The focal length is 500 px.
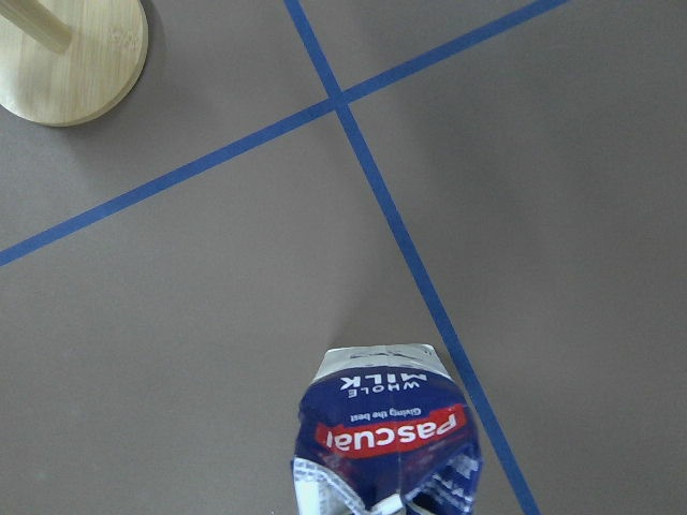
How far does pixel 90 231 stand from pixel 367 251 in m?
0.198

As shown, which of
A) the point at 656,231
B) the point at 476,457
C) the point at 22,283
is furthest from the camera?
the point at 22,283

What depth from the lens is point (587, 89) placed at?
343 mm

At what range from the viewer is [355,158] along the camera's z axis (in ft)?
1.145

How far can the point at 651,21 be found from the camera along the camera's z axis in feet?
1.125

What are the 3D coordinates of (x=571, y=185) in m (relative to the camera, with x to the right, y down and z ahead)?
(0.155, -0.051, 0.339)

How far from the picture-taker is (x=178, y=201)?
1.163 ft

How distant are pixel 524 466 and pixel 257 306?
0.685 feet

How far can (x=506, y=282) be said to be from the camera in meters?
0.338

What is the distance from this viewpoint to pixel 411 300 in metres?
0.341

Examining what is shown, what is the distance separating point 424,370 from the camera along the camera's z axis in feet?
0.737

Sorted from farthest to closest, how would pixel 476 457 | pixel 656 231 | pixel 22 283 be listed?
pixel 22 283, pixel 656 231, pixel 476 457

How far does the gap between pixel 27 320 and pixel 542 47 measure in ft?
1.348

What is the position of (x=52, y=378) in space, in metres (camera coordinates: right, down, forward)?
(-0.206, 0.083, 0.352)

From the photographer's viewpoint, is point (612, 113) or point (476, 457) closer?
point (476, 457)

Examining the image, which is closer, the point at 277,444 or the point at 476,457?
the point at 476,457

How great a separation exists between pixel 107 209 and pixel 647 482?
0.412 m

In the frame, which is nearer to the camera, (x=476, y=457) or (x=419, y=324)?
(x=476, y=457)

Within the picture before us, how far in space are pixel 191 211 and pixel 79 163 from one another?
0.297ft

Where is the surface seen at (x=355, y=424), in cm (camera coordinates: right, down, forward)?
(0.4, 6.1, 18.7)

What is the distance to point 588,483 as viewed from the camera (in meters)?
0.328

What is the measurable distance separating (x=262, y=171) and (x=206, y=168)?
4.0cm

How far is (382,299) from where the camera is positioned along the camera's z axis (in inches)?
13.47
